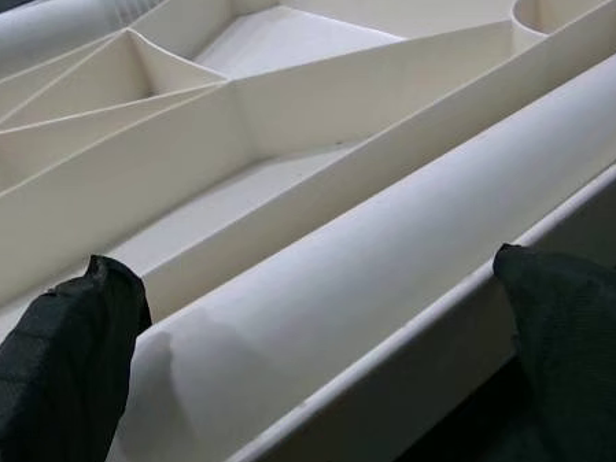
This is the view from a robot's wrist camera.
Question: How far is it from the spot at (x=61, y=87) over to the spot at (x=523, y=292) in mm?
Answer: around 206 millimetres

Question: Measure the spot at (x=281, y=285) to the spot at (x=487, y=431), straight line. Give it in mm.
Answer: around 52 millimetres

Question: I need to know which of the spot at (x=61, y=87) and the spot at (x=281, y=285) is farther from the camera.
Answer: the spot at (x=61, y=87)

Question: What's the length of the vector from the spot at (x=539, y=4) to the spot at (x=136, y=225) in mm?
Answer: around 154 millimetres

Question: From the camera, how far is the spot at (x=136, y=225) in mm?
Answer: around 182 millimetres

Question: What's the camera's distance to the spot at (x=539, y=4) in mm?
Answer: around 192 millimetres

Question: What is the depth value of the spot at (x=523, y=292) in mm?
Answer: around 94 millimetres

